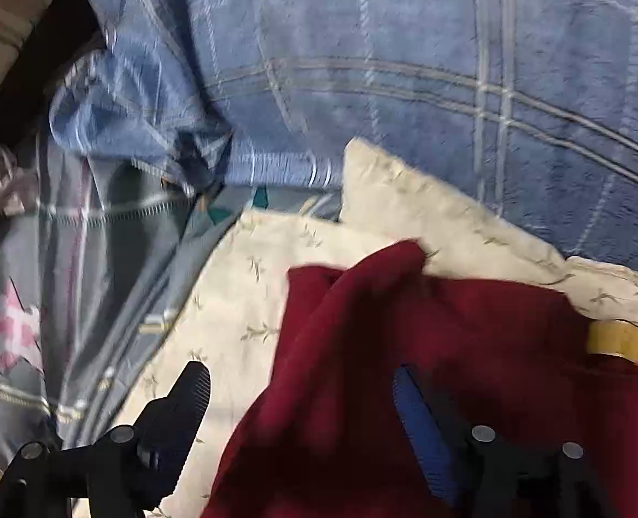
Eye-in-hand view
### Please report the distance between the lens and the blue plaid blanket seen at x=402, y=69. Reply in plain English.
About 16.3 cm from the camera.

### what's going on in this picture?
a black two-fingered gripper is above a dark red cloth, with cream printed fabric, blue fabric with pale lines and a greyish patterned fabric around it.

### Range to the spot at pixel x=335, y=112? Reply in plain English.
Estimated at 20.3 cm.

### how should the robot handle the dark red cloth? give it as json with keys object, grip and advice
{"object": "dark red cloth", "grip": "gentle pinch", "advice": "pinch a raised fold and lift slowly so the other fabric isn't dragged along"}

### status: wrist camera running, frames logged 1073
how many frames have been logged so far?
1073 frames have been logged.

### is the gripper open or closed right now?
it's open, with a wide gap between the fingers.

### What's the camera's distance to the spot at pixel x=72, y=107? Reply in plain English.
27.0 cm from the camera.

